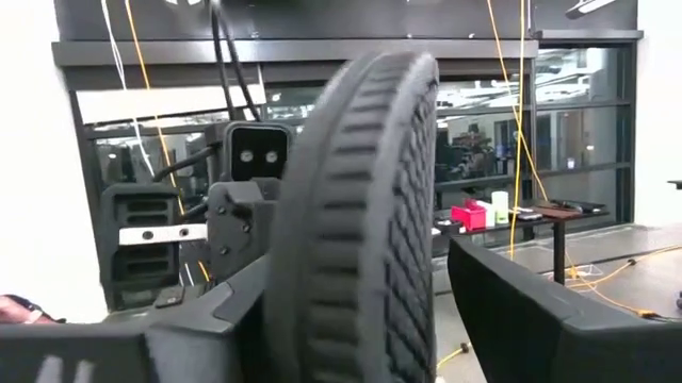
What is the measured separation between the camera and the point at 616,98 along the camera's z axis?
441.2cm

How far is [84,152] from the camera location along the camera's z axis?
3116 millimetres

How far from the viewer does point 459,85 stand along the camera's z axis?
3.911 metres

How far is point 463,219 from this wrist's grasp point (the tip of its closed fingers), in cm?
246.5

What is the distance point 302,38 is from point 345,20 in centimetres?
48.0

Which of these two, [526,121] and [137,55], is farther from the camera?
[526,121]

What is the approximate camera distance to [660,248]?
3.683 metres

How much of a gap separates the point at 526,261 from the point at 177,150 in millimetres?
3724

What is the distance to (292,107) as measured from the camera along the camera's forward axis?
3.513 metres

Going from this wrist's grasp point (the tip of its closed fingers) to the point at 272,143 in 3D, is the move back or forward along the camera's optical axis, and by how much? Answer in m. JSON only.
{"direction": "forward", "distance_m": 0.166}

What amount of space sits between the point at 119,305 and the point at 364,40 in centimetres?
350.9

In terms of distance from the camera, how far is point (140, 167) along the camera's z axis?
10.672ft

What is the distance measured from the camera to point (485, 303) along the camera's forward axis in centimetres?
8.3

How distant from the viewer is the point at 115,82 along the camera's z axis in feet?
10.161

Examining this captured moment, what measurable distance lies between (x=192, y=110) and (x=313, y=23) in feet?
4.730

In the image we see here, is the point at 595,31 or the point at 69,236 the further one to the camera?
the point at 595,31

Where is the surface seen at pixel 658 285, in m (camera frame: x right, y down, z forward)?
(2.655, 0.805, 2.936)

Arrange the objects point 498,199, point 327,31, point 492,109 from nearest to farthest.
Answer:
1. point 498,199
2. point 327,31
3. point 492,109

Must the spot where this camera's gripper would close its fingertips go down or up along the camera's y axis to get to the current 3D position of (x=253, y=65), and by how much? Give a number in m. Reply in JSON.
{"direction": "up", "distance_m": 1.248}

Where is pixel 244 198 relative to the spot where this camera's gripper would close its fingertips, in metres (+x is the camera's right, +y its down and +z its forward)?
(-0.076, -0.014, 0.110)

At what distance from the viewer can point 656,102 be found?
418.2 cm

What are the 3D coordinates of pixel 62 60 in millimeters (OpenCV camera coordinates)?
(-2430, -1123, 2913)

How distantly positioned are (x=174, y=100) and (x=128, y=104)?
0.395 meters

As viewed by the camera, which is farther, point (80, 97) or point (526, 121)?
point (526, 121)

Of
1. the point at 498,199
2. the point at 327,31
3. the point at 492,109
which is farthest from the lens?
the point at 492,109

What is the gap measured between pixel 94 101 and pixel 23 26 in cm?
67.1

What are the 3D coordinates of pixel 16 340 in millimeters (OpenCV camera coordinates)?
(-33, 15, 34)
